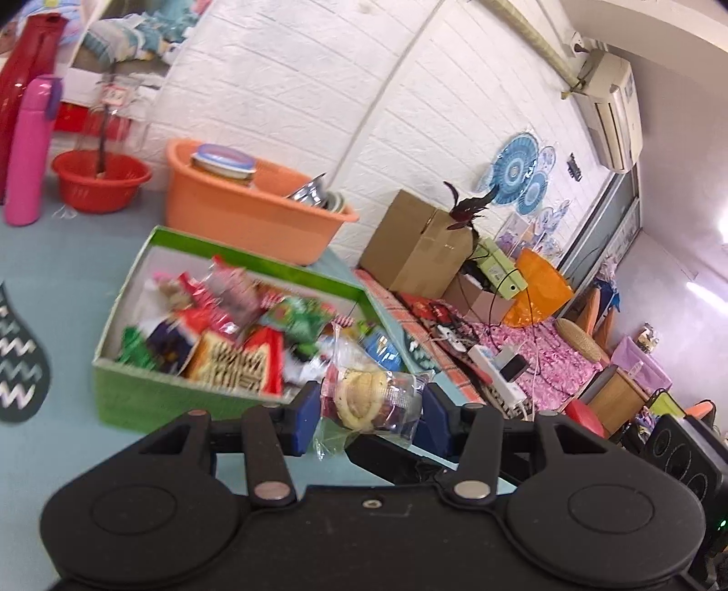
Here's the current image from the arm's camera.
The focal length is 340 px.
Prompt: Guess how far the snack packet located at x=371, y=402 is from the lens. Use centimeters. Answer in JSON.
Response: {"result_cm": 14.0}

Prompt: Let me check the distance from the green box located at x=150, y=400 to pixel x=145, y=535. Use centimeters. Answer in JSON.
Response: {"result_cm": 17.6}

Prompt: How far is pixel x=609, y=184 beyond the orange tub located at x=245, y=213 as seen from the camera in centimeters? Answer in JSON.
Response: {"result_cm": 127.4}

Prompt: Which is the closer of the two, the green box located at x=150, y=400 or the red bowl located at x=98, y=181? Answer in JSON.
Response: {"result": "green box"}

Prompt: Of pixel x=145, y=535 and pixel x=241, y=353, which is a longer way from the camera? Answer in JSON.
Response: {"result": "pixel x=241, y=353"}

